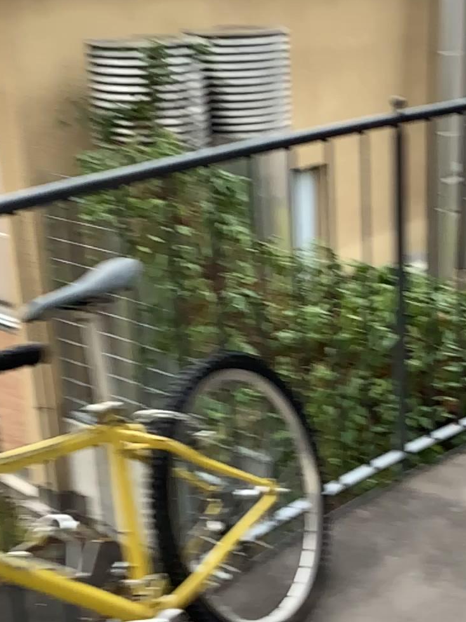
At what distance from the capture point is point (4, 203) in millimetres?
1816

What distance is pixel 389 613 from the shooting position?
2249 mm

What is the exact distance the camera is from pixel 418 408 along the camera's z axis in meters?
2.92

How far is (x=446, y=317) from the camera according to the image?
291cm

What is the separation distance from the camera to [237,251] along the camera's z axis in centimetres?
233

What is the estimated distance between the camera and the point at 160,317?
213 centimetres

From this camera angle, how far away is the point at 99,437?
1.87 m

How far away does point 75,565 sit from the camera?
6.50 ft

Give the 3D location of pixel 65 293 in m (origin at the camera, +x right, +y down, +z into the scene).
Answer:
(-0.31, -0.03, 1.88)

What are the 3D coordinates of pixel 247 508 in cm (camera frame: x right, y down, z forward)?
(3, 43, 217)

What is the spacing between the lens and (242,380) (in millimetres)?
2322

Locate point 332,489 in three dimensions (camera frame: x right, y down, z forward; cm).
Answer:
(26, 47, 263)
